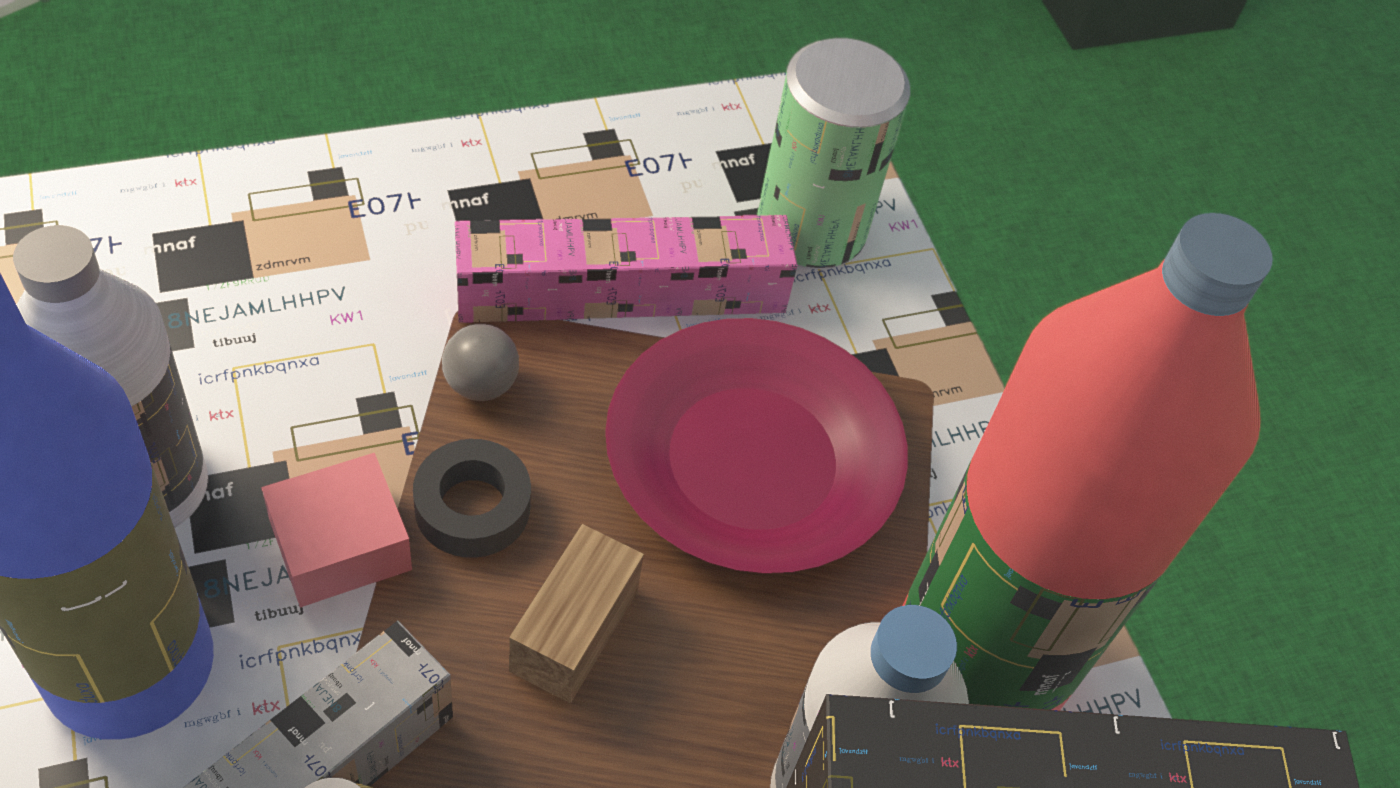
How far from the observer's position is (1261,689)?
168.8 centimetres

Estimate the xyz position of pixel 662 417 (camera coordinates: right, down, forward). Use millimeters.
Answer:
(-20, 12, 783)

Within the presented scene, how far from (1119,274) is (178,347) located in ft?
4.968

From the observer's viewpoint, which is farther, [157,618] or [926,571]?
[926,571]

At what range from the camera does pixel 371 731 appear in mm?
626

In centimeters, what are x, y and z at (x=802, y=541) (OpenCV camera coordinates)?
(5.1, 7.4, 74.4)

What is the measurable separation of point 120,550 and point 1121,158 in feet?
6.087

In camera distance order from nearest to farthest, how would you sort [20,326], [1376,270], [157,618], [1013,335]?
[20,326] < [157,618] < [1013,335] < [1376,270]

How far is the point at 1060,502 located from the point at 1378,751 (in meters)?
1.334

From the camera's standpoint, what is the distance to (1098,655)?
0.638 metres

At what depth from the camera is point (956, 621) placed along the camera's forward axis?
63.2cm

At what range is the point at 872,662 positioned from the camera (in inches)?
22.10

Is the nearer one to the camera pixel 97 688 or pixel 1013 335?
pixel 97 688

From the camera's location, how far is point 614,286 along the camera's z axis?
80.4cm

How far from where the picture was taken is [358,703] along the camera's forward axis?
633 millimetres

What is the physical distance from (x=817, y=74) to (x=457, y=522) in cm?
29.7

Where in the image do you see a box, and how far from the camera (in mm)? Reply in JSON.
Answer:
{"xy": [623, 267], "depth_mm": 794}

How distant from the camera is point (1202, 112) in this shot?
2243mm
